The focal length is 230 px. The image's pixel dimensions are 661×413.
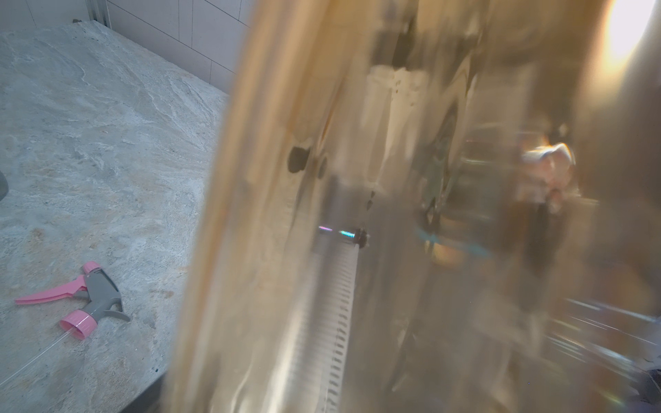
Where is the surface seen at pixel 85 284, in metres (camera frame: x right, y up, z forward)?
(-0.284, -0.076, 0.278)

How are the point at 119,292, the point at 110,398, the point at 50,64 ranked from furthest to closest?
the point at 50,64
the point at 119,292
the point at 110,398

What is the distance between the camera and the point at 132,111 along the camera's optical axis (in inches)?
18.70

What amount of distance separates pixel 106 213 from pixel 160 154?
14.6 centimetres

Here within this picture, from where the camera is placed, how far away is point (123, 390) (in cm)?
25.0

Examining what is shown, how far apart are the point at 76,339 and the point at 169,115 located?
1.401 ft

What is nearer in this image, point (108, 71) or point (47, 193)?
point (47, 193)

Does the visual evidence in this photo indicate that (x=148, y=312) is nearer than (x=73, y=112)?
Yes

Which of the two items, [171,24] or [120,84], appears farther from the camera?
[171,24]

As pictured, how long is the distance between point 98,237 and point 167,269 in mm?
100

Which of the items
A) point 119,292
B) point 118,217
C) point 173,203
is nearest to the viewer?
point 119,292

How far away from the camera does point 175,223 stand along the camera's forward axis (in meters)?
0.38

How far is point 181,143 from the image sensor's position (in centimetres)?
48.2

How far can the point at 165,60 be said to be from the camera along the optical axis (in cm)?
62.1

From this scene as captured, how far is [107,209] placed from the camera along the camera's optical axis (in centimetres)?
34.8

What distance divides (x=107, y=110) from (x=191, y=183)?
218mm

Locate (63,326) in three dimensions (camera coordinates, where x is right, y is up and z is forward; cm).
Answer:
(-28.5, -11.4, 25.5)

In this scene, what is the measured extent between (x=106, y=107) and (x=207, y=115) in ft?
0.60

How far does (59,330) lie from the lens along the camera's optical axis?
0.838ft

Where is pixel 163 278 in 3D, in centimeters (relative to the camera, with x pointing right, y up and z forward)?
(-22.4, -8.2, 32.8)

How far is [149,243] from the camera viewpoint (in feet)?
1.14

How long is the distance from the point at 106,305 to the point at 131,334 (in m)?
0.04

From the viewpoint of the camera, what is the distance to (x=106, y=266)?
0.31 metres
